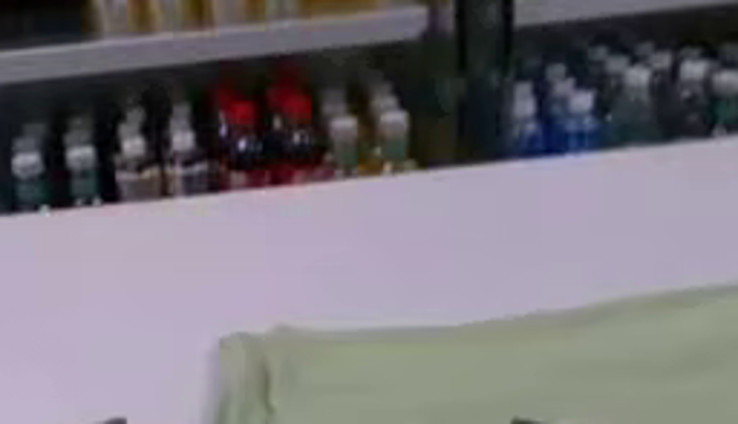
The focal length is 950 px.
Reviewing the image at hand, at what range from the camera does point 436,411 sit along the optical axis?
37.2 cm

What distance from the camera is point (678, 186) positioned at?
54.0 centimetres

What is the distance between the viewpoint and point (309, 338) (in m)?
0.416

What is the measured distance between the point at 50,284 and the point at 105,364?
0.083 m

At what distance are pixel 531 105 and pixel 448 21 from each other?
8.57 inches

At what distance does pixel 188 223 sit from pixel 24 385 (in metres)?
0.152

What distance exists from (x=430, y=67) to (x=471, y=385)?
36.19 inches

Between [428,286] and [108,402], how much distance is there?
0.158 metres

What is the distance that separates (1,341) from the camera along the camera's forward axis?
1.374ft

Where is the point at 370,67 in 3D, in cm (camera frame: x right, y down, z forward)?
(-0.3, -22.2, 147.5)

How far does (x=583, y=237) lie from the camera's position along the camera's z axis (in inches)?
19.38

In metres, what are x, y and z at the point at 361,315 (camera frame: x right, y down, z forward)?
(-0.005, 0.047, 0.430)

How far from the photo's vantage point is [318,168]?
4.269 ft

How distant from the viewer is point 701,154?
57.8 cm

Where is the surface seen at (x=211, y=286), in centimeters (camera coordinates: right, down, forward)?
(-7.7, 3.6, 45.6)

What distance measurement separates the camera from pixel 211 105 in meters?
1.347

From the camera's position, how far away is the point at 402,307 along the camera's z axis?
437 mm
